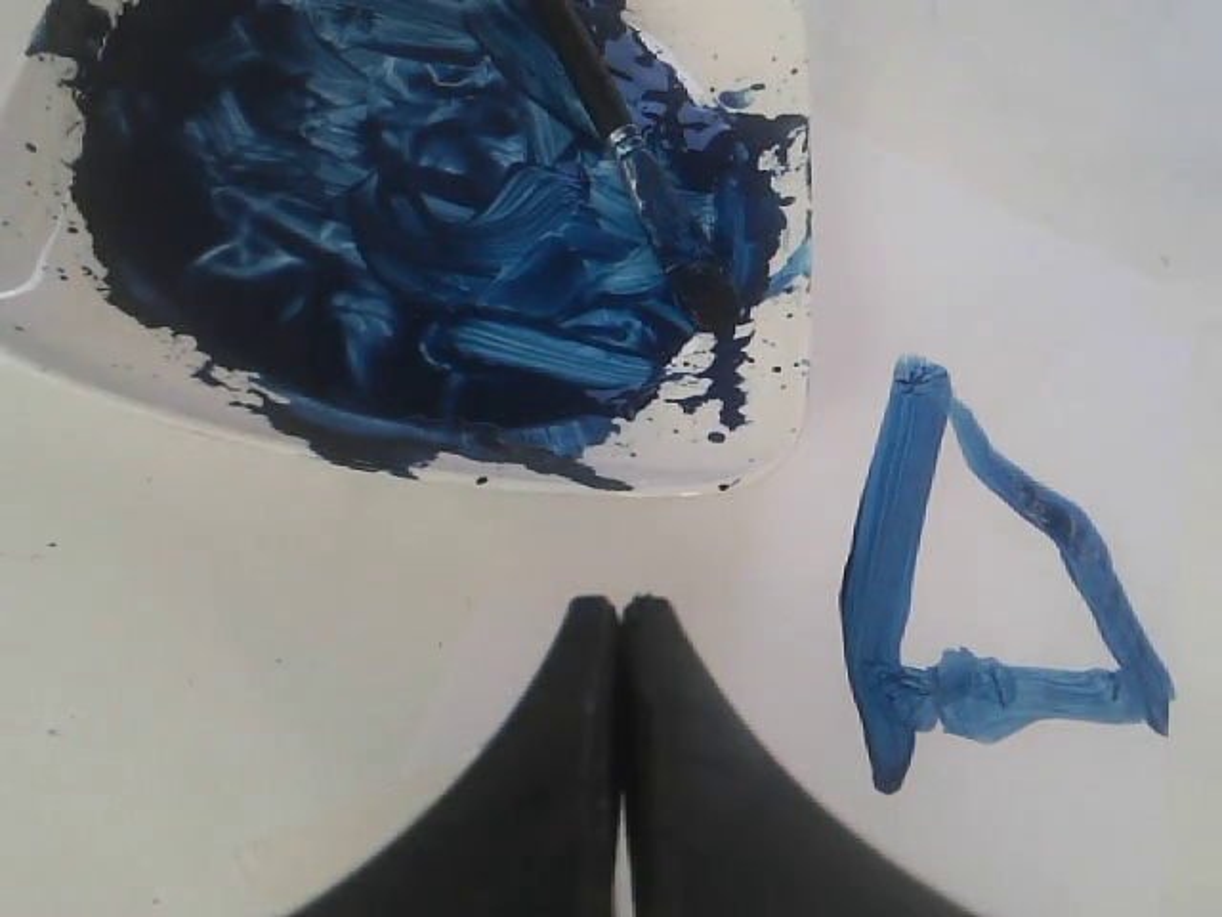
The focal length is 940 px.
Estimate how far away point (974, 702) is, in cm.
28.0
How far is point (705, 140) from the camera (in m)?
0.343
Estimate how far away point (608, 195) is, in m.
0.322
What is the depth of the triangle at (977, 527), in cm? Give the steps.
Actual size ≈ 12.2 cm
Edge pixels: (943, 367), (1021, 729)
Size in pixels = √((1021 − 943)² + (729 − 367)²) = 370 px
Depth = focal length × actual size ÷ size in pixels = 940 × 12.2 ÷ 370 = 31.0 cm
